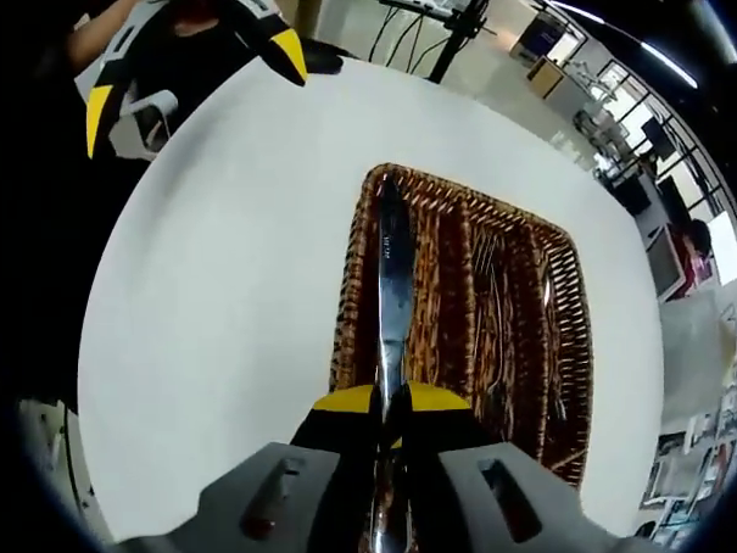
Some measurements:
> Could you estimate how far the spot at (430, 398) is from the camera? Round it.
9cm
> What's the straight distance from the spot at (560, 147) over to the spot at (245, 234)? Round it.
356cm
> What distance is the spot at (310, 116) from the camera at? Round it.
27cm
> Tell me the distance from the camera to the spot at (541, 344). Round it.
18cm
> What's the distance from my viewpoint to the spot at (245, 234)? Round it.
20cm
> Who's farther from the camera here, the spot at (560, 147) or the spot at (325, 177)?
the spot at (560, 147)
